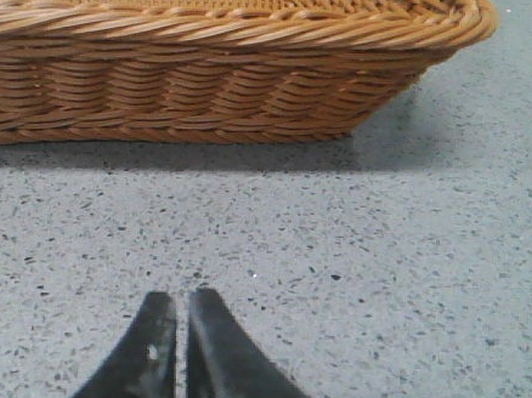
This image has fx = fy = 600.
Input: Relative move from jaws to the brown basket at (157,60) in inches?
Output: Move 0.2 in left, 1.7 in up and 4.2 in forward.
